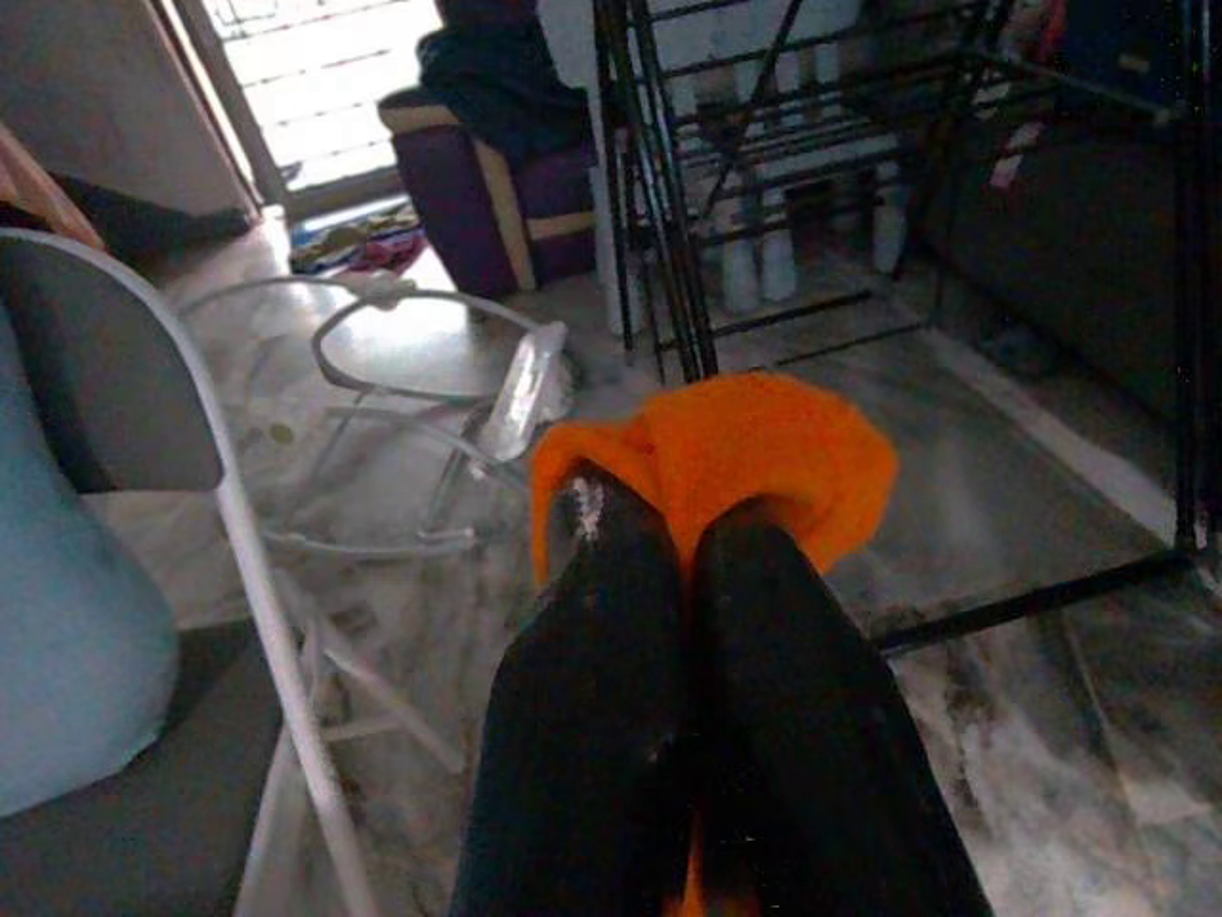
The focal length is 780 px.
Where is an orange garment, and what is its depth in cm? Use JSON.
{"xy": [736, 449], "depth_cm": 8.7}
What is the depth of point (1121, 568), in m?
0.92
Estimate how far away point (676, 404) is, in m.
0.09
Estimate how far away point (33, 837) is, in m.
0.49
